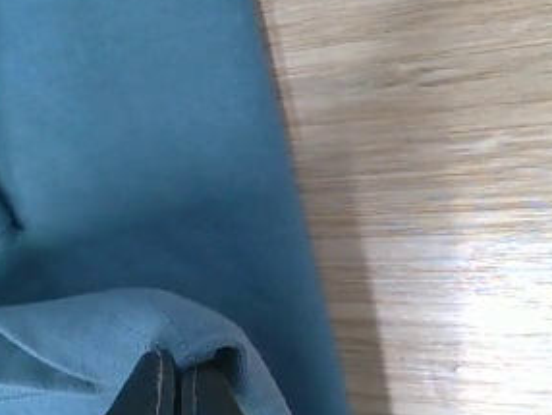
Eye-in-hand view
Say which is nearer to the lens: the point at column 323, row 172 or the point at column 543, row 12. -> the point at column 543, row 12
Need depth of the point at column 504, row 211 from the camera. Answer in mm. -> 172 millimetres
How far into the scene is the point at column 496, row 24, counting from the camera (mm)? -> 159 millimetres
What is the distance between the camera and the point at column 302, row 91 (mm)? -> 177 millimetres
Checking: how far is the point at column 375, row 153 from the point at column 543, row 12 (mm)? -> 44 millimetres
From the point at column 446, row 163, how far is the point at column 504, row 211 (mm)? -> 16 millimetres
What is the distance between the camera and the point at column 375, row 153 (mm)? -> 177 millimetres
